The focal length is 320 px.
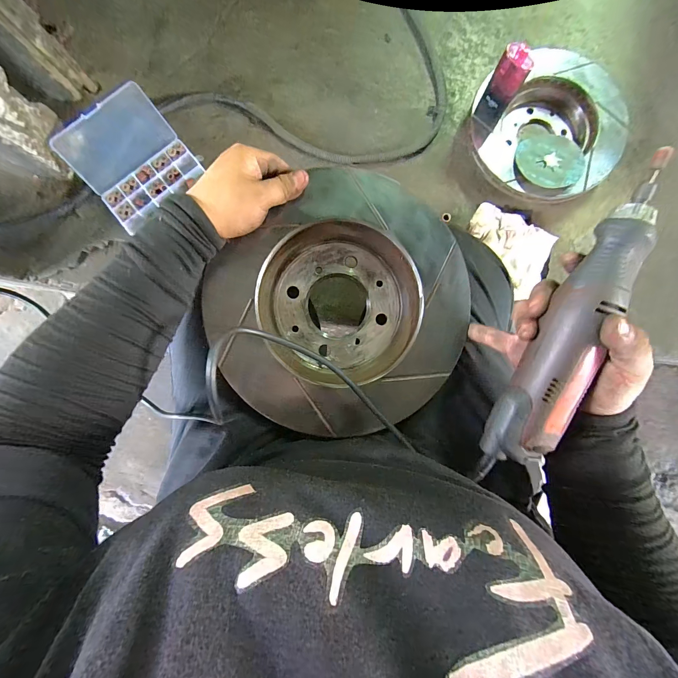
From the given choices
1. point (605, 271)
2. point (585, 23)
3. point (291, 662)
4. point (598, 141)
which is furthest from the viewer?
point (585, 23)

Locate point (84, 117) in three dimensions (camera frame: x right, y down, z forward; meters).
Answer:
(-0.412, -0.358, 0.516)

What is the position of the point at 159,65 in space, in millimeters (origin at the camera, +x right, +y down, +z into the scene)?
(-324, -493, 575)

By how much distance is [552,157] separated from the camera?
0.53m

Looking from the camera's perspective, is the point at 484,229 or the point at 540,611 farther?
the point at 484,229

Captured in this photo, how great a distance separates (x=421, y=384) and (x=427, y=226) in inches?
6.05

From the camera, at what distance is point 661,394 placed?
761 mm

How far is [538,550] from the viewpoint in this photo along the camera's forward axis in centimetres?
16.7

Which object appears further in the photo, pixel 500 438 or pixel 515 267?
pixel 515 267

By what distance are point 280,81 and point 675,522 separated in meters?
1.32

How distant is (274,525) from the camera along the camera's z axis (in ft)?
0.52

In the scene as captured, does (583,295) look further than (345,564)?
Yes

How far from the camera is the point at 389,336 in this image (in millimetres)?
350

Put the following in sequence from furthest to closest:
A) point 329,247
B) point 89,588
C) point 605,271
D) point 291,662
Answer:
point 329,247
point 605,271
point 89,588
point 291,662

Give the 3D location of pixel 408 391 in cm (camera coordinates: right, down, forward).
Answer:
(6.8, 5.1, 31.3)

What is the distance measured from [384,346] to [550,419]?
0.537ft

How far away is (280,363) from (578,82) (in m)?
0.69

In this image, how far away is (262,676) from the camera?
0.12 metres

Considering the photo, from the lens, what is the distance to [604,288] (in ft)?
0.72

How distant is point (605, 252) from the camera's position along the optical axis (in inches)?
8.80

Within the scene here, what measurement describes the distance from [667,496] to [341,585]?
3.336 feet

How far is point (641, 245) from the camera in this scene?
215mm

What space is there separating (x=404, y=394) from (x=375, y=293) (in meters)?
0.11
